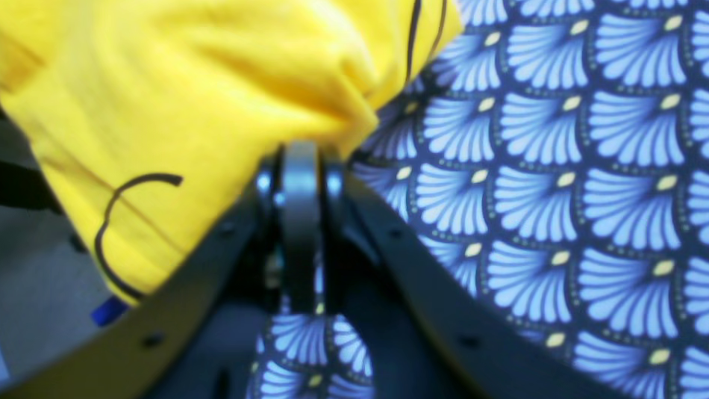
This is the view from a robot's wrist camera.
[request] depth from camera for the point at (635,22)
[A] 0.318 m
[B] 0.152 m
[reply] B
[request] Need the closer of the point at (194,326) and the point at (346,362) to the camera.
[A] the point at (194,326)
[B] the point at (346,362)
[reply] A
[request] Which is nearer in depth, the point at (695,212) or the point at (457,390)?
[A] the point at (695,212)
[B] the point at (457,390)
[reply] B
